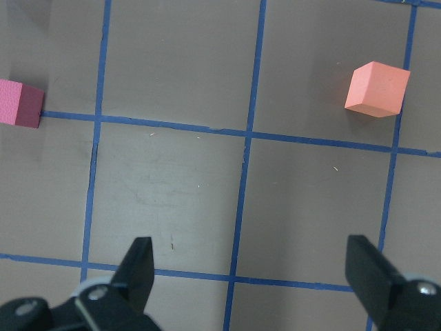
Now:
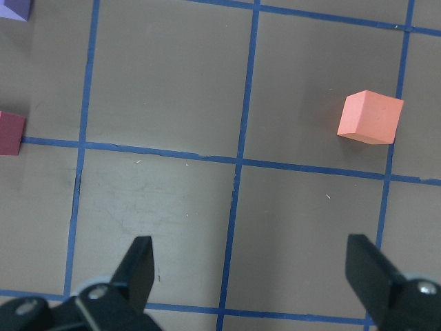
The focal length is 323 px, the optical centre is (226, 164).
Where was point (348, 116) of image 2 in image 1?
[355, 88]
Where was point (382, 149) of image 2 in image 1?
[389, 122]
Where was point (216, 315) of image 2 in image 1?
[226, 282]
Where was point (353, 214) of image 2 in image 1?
[360, 185]
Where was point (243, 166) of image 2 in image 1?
[253, 139]
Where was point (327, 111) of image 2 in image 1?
[335, 84]
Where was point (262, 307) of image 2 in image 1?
[271, 275]
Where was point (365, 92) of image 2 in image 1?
[372, 63]
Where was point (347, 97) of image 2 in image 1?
[355, 70]
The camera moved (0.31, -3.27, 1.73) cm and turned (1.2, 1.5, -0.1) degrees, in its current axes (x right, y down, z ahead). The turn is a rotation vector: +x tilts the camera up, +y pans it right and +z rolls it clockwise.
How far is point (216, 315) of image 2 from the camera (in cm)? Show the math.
In image 1: (226, 282)
Lens distortion: small
Corrected for the turn = (226, 282) rotated by (-1.2, -1.5, 0.1) degrees = (217, 290)
Disparity in y = 290 − 315 = -25 px
Pixels from centre = 290 − 164 = 126 px
Depth = (focal length × move down − pixels from centre × move ahead) / disparity = (323 × (-3.27) − 126 × 1.73) / (-25) = (-1056.21 − 217.98) / (-25) = -1274.19 / (-25) = 51.0 cm
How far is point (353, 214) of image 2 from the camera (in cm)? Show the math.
In image 1: (360, 185)
Lens distortion: small
Corrected for the turn = (360, 185) rotated by (-1.2, -1.5, 0.1) degrees = (350, 192)
Disparity in y = 192 − 214 = -22 px
Pixels from centre = 192 − 164 = 28 px
Depth = (focal length × move down − pixels from centre × move ahead) / disparity = (323 × (-3.27) − 28 × 1.73) / (-22) = (-1056.21 − 48.44) / (-22) = -1104.65 / (-22) = 50.2 cm
